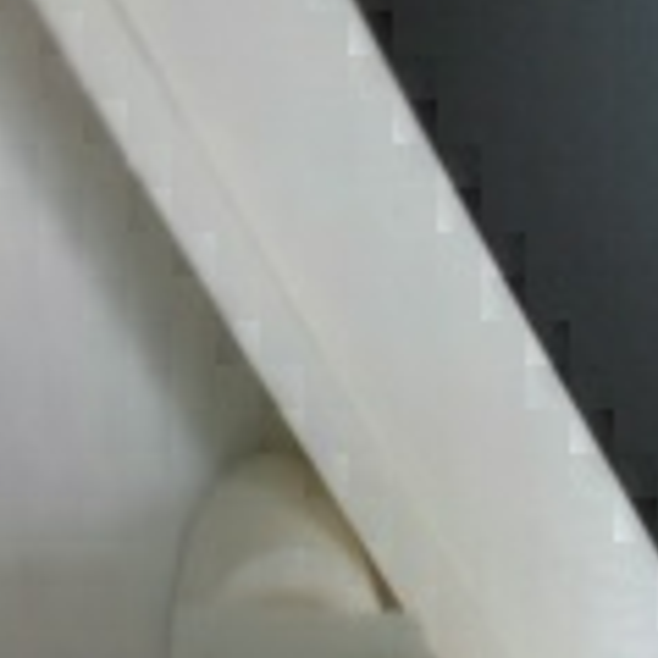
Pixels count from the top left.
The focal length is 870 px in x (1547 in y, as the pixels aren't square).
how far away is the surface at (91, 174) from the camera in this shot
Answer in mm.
131 mm
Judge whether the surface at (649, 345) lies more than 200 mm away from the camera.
No
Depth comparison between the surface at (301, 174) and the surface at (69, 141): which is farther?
The surface at (69, 141)
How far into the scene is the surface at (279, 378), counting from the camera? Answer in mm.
112 mm
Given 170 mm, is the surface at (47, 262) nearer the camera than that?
Yes
